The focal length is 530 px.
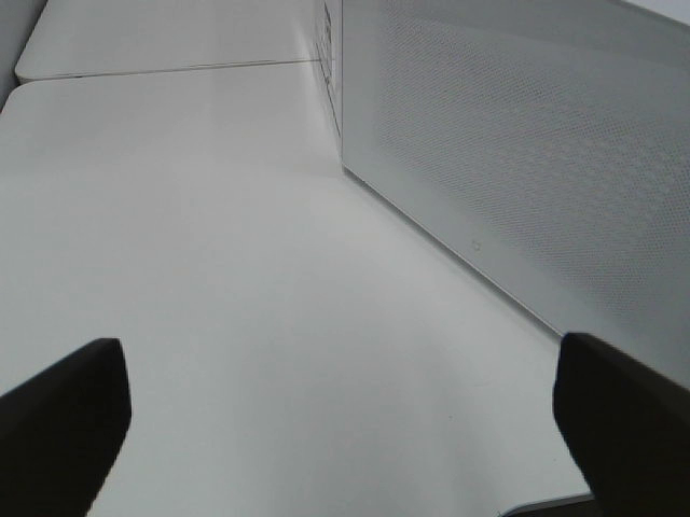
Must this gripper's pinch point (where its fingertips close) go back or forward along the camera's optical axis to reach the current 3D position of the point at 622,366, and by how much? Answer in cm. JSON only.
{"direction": "back", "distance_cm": 2.0}

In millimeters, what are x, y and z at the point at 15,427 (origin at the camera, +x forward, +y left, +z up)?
(82, 50, -29)

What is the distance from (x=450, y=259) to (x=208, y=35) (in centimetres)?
48.9

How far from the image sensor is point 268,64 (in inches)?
26.56

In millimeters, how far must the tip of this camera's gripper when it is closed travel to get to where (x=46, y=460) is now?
59

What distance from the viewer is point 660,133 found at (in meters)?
0.247

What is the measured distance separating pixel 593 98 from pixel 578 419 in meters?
0.205

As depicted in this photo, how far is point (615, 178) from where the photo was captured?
0.279 meters

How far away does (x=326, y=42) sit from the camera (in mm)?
570

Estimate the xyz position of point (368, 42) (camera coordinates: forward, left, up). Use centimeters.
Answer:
(41.6, -2.0, 15.0)

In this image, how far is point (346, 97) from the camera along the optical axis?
1.549 ft

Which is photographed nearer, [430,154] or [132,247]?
[430,154]

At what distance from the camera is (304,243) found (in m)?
0.471

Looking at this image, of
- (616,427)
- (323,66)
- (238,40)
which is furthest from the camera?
(238,40)

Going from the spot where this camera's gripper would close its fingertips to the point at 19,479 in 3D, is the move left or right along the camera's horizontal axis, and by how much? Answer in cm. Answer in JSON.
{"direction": "left", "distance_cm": 4.9}

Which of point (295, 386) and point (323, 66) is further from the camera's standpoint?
point (323, 66)

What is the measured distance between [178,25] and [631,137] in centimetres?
66.5

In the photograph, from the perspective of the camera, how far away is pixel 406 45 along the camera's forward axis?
0.381 metres

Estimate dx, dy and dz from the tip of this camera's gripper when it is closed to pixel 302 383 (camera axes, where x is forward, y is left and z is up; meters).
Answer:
(0.261, 0.029, -0.075)

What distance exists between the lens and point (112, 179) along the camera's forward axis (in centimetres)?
54.1

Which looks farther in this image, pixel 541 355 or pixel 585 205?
pixel 541 355

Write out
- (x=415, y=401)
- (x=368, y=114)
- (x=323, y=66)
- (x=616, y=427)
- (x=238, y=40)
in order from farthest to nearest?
1. (x=238, y=40)
2. (x=323, y=66)
3. (x=368, y=114)
4. (x=415, y=401)
5. (x=616, y=427)

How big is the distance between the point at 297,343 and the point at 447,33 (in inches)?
9.51

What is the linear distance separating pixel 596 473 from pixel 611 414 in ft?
0.049

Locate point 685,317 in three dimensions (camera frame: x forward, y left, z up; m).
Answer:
(0.281, -0.179, -0.043)

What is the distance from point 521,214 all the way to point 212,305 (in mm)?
247

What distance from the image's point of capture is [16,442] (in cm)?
8.1
